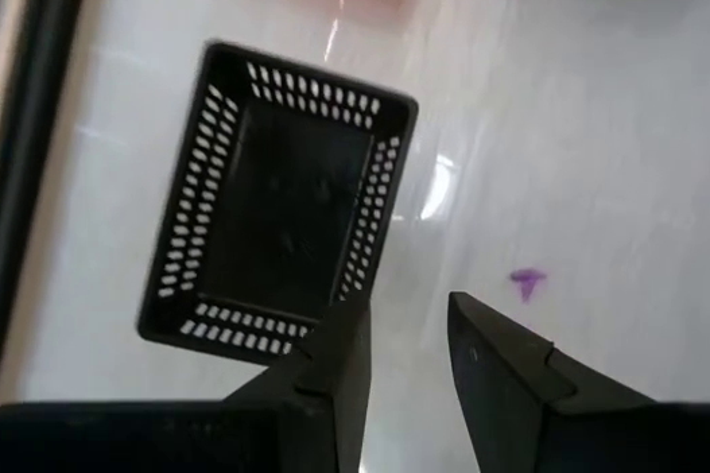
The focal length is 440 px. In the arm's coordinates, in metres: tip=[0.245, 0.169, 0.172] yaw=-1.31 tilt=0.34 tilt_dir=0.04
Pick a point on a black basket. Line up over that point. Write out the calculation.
Black basket: at (297, 138)
Going straight down, the gripper lands at: (374, 266)
Error right in the image ≈ -0.044 m
Error up in the image ≈ 0.077 m
Image right, in the arm's axes = (cos(yaw), sin(yaw)) = (cos(-1.31), sin(-1.31)) = (0.258, -0.966)
Image up, in the arm's axes = (-sin(yaw), cos(yaw)) = (0.966, 0.258)
Move = error right × image right + error up × image up = -0.044 × (0.258, -0.966) + 0.077 × (0.966, 0.258) = (0.063, 0.062) m
New position = tip + move = (0.245, 0.169) + (0.063, 0.062) = (0.308, 0.231) m
Distance to move = √(0.063² + 0.062²) = 0.088 m
Lined up before moving (within 0.02 m)? 0.088 ≥ 0.02, so no
